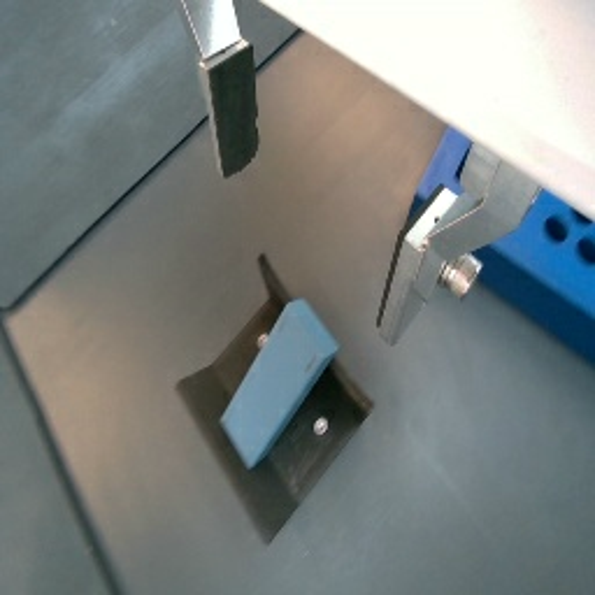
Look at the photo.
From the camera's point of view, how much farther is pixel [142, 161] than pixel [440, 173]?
78 mm more distance.
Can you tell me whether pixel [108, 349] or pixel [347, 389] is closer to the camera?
Pixel [347, 389] is the nearer one.
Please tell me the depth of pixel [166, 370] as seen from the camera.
Depth: 343 mm.
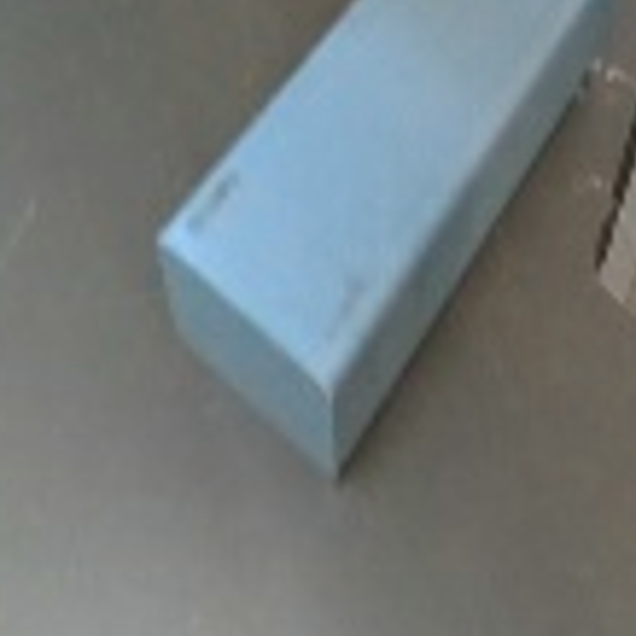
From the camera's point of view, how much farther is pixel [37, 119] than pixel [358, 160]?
43 mm more distance.
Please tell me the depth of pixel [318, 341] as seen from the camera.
Depth: 152 mm.
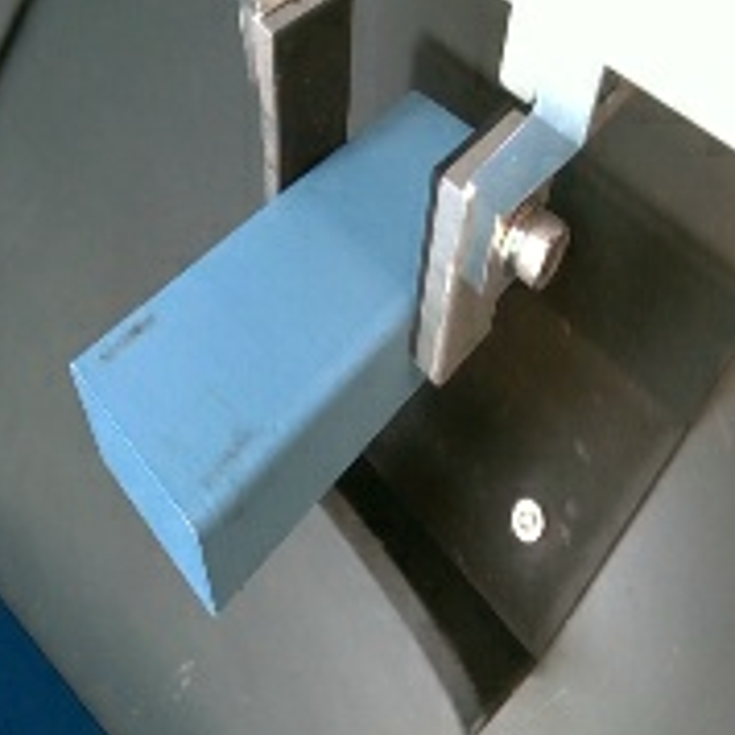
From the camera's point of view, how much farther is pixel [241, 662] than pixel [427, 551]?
51 mm more distance.
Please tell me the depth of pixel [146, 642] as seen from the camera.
Depth: 274 mm.
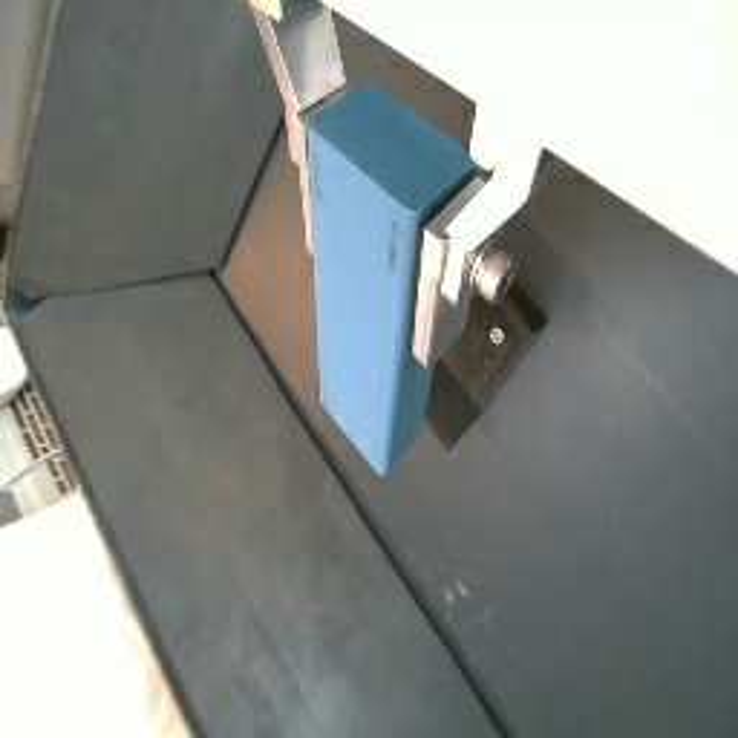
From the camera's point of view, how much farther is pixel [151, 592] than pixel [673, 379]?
111 mm more distance.
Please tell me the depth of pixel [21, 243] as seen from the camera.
Depth: 487 mm.
